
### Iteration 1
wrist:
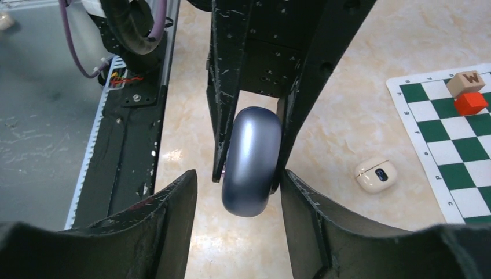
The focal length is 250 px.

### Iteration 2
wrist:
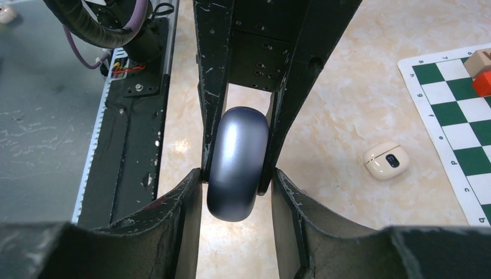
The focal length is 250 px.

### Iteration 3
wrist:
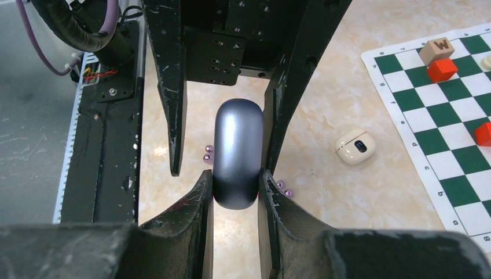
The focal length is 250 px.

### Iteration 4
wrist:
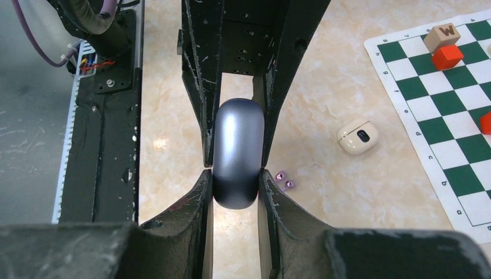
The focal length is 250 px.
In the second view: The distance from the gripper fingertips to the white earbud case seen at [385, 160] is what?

Around 25.7cm

